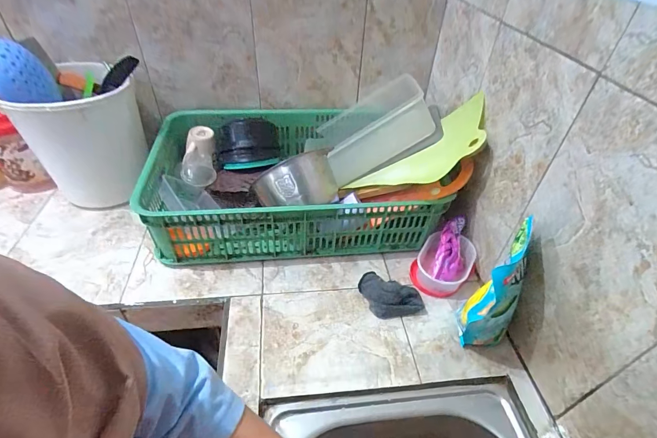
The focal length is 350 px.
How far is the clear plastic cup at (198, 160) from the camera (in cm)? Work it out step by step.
Endpoints: (198, 125), (198, 187)
Actual span ≈ 14.0 cm
Span in the image = 187 - 125 = 62 px
Distance from the camera = focal length · actual span / span in the image = 350 · 14.0 / 62 = 79.0 cm
